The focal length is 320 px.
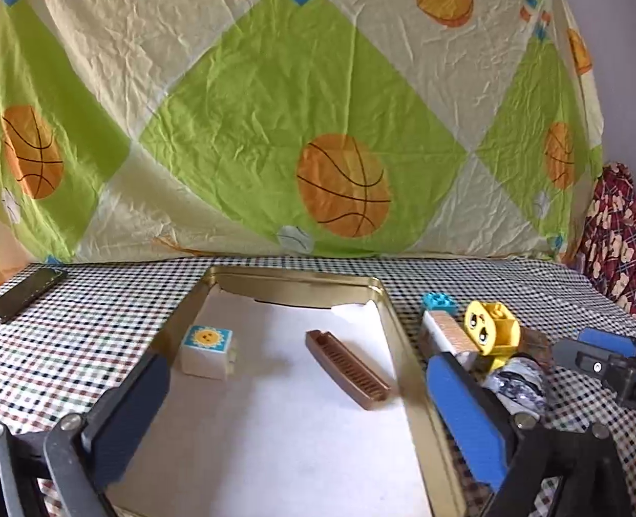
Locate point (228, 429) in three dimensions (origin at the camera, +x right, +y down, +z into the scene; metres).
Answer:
(-0.060, 0.118, 0.187)

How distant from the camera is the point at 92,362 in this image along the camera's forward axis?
22.8 centimetres

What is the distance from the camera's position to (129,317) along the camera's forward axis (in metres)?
0.308

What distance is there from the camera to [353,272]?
19.04 inches

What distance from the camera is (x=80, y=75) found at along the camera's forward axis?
30.5 cm

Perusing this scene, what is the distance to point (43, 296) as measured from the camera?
1.021 ft

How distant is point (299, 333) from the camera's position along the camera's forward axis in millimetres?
314

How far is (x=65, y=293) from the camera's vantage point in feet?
1.086

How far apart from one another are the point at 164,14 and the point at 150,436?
49.7 cm

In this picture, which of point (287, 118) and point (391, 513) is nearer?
point (391, 513)

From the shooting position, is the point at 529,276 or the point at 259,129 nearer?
the point at 259,129

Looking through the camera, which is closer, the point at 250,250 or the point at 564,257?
the point at 250,250

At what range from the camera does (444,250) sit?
1.828ft

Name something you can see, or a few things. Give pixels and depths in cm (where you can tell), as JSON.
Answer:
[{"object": "small turquoise studded brick", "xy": [441, 301], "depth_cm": 33.4}, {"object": "pale wooden block", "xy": [447, 333], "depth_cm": 26.8}, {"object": "checked tablecloth", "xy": [102, 305], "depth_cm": 32.1}, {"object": "dark flat phone-like slab", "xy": [25, 293]}, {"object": "shallow rectangular gold-coloured metal tin", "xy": [396, 325], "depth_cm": 26.6}]

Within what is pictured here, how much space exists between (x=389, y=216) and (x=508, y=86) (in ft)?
1.238

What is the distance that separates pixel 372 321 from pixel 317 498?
20.9 centimetres

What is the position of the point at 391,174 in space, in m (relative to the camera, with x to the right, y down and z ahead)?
(0.116, -0.131, 0.471)

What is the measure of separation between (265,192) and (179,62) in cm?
23.2
